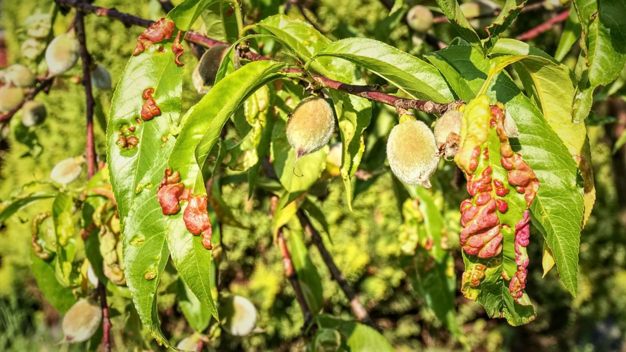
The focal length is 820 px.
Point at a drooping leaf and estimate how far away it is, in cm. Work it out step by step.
Location: (144, 165)
Endpoints: (154, 335), (176, 7)
Size in the image = √((176 − 154)² + (335 − 7)²) = 329 px
Real size ≈ 12.6 cm
Distance = focal length × real size ÷ size in the image = 820 × 12.6 ÷ 329 = 31.4 cm
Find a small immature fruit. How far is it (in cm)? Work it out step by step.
Location: (412, 153)
Endpoints: (406, 121), (419, 184)
Size in the image = √((419 − 406)² + (184 − 121)²) = 64 px
Real size ≈ 2.3 cm
Distance = focal length × real size ÷ size in the image = 820 × 2.3 ÷ 64 = 29.5 cm
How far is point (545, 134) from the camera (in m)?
0.282
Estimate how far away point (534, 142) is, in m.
0.284
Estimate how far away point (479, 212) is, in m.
0.260
